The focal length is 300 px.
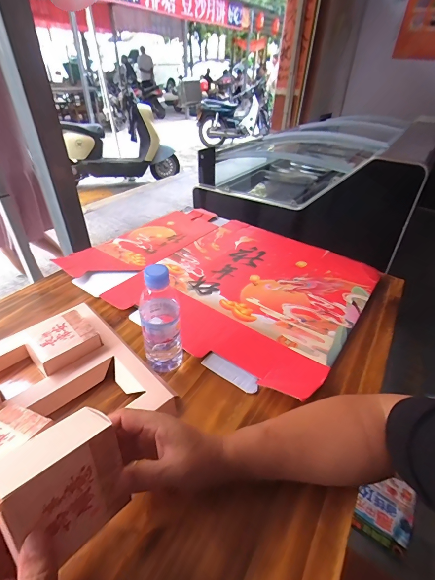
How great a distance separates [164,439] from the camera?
0.30m

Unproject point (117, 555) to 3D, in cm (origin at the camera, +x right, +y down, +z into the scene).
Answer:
(-10.1, 26.7, 29.8)

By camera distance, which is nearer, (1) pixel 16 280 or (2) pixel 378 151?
(2) pixel 378 151

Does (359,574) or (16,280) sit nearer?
(359,574)

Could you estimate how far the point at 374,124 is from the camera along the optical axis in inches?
85.85

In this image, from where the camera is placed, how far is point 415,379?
4.489 ft

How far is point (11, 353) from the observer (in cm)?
46.4

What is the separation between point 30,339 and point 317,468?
436 millimetres

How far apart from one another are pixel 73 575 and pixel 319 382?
1.182 feet

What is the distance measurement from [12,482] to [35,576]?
0.200 ft

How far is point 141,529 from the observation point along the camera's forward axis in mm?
319

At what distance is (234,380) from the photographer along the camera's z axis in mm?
467

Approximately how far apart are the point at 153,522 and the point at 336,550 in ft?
0.64

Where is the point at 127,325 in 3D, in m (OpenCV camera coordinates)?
(-0.168, 0.067, 0.552)

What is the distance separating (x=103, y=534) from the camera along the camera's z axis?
0.30 meters

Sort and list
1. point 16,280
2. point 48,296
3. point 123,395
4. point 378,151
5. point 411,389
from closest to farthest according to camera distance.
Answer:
point 123,395, point 48,296, point 411,389, point 378,151, point 16,280

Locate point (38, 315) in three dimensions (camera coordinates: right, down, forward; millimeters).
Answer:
(-356, 51, 589)

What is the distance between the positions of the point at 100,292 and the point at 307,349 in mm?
429

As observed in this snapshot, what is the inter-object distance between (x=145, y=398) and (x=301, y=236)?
1952mm

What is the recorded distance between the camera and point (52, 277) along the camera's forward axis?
2.235 ft

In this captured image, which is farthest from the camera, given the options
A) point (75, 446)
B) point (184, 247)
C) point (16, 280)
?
point (16, 280)

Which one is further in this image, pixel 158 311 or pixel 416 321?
pixel 416 321

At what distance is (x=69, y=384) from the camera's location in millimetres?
436
